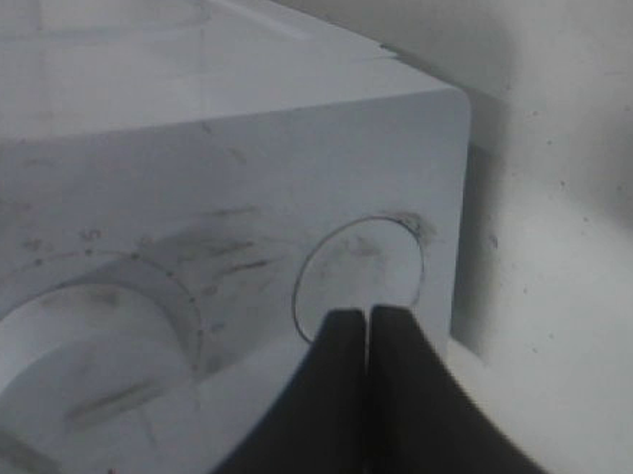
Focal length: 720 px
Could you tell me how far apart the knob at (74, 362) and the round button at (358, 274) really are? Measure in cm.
6.8cm

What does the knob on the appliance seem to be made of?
Plastic

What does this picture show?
A close, blurry view of the corner of a pale appliance with a dial and a round button on its scuffed front, and a dark gripper at the bottom edge.

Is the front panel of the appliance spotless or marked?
Marked with dark scuffs

